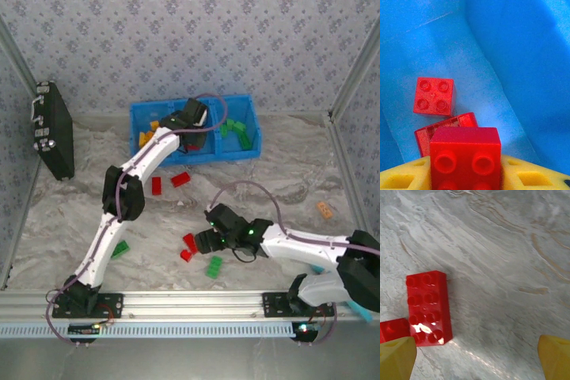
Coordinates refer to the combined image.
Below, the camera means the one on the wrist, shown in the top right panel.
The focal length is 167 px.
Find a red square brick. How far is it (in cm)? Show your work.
Pixel: (465, 148)
Edge pixels: (431, 164), (500, 164)
Span in the image = 500 - 431 = 69 px
True span: about 3.1 cm
Distance = focal length * true span / span in the image = 167 * 3.1 / 69 = 7.5 cm
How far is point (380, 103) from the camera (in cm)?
17.7
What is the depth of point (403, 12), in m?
0.16
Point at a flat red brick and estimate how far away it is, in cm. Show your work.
Pixel: (433, 96)
Edge pixels: (433, 114), (436, 77)
Span in the image = sqrt((436 - 433)^2 + (114 - 77)^2) = 37 px
True span: about 3.1 cm
Distance = focal length * true span / span in the image = 167 * 3.1 / 37 = 14.0 cm
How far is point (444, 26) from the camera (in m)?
0.19
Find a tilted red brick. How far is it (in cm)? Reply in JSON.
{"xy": [423, 138], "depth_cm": 14.7}
